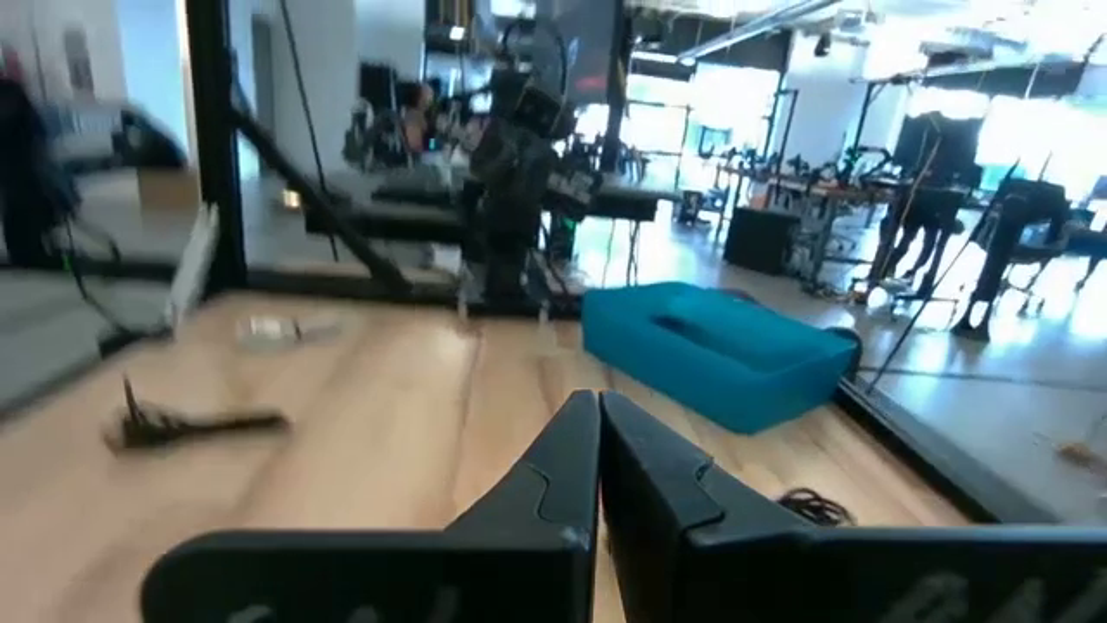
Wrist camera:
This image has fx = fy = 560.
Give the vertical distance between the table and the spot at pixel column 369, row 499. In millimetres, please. 0 millimeters
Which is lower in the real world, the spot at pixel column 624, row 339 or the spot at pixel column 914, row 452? the spot at pixel column 914, row 452
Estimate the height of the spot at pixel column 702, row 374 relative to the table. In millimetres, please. 44 millimeters
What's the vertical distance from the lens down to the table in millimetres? 250 millimeters
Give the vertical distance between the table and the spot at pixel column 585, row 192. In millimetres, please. 180 millimeters
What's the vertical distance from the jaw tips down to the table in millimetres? 198 millimeters
